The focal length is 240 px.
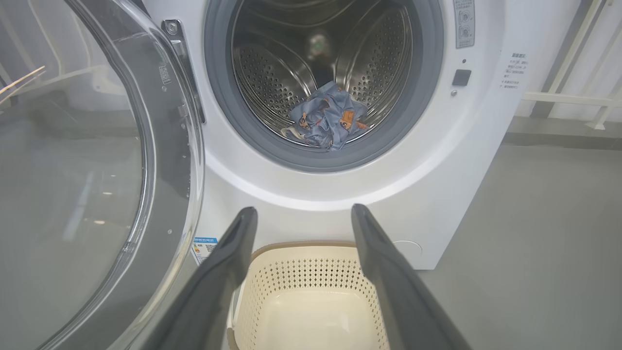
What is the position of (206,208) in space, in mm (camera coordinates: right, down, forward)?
(-194, 74, 449)

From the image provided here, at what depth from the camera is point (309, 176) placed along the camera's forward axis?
0.428m

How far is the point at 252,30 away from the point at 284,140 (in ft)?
1.022

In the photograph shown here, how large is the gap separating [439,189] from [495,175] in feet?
2.298

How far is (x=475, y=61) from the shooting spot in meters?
0.310

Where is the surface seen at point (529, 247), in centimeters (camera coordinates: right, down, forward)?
(59.9, 21.3, 62.8)

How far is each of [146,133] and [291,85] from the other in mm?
447

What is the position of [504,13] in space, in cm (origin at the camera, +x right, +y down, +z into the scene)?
(22.8, -18.3, 26.7)

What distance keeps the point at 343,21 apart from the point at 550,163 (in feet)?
3.593

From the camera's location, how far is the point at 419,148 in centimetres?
38.9

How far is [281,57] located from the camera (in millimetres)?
602

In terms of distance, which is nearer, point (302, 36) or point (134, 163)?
point (134, 163)

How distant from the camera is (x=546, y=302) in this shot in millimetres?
500

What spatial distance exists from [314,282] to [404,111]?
404 millimetres

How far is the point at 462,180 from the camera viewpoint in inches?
15.91

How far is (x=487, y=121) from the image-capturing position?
34.2cm

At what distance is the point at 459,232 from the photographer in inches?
26.37

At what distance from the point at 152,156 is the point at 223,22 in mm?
181

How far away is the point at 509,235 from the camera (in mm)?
664

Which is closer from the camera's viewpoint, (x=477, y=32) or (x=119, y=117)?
(x=119, y=117)

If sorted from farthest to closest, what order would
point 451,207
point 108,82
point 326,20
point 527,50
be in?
1. point 326,20
2. point 451,207
3. point 527,50
4. point 108,82

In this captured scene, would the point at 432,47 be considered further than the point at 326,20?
No

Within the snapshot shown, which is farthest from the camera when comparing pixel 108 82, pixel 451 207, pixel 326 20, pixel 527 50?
pixel 326 20
